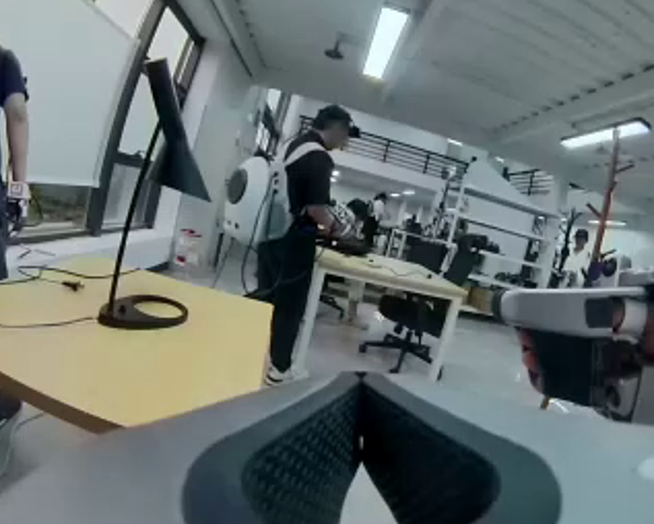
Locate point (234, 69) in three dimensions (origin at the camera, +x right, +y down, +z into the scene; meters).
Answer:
(-1.207, -2.372, 3.387)

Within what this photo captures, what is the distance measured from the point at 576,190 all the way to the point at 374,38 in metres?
4.312

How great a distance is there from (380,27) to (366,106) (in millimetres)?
2168

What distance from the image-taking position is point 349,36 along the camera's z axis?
2.731m

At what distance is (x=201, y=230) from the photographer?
313.9cm

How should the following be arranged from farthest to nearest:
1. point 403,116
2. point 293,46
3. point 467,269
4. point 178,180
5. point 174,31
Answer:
1. point 403,116
2. point 293,46
3. point 174,31
4. point 467,269
5. point 178,180

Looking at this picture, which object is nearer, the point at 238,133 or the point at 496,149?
the point at 238,133

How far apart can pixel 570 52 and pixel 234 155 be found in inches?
135.03

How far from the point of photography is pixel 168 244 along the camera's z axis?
10.521ft

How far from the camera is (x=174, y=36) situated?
2495 mm

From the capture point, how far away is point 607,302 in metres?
0.164

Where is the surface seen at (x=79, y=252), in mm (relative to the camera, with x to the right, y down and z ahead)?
(-1677, -19, 1843)

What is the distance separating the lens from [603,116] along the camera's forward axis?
2394 millimetres

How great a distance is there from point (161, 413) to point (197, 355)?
177 mm

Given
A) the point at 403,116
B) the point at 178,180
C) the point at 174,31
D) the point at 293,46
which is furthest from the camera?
the point at 403,116

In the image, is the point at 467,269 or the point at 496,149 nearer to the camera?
the point at 467,269

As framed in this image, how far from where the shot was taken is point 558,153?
3922 mm

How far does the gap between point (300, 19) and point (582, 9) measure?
2572 millimetres

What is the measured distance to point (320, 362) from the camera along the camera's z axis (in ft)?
7.345

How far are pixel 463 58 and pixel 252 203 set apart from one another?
106.60 inches

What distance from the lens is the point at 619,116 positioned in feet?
7.395

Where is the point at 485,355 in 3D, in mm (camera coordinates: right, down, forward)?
(1629, 1017, 2987)

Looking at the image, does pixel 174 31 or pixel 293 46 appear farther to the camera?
pixel 293 46
